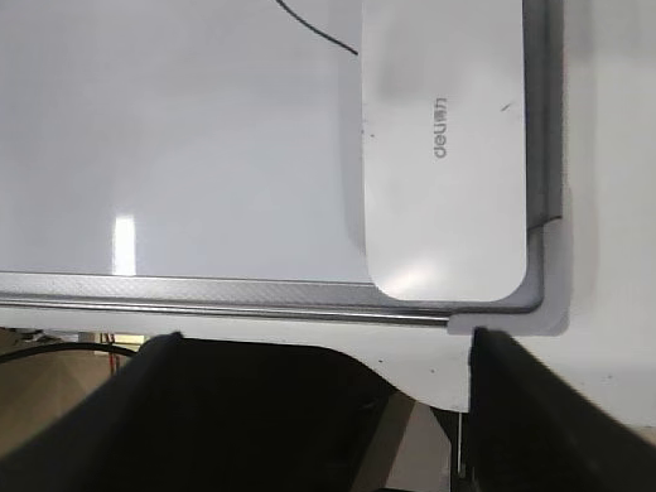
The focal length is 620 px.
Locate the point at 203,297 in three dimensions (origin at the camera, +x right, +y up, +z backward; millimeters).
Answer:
(-60, -25, -300)

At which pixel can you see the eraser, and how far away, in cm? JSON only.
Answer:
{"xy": [442, 126], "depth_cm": 23.5}

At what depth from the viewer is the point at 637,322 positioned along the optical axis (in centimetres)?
25.8

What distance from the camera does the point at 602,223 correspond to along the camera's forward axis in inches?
10.23

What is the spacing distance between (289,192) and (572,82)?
0.131 meters

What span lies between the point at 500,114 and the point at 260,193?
0.381ft

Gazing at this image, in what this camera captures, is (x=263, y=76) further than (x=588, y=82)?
Yes

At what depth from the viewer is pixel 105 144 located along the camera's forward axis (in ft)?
1.024

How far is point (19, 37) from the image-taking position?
0.323m

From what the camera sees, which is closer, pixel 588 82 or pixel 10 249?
pixel 588 82

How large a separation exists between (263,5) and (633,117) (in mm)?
169

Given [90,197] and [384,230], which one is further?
[90,197]

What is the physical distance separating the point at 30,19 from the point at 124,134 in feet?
0.265

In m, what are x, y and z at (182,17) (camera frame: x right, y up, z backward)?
(-0.070, 0.110, -0.298)

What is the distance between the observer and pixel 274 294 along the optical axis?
0.954ft

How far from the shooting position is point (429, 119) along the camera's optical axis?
0.236 metres

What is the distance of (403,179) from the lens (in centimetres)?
24.0

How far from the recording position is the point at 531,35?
25.6cm
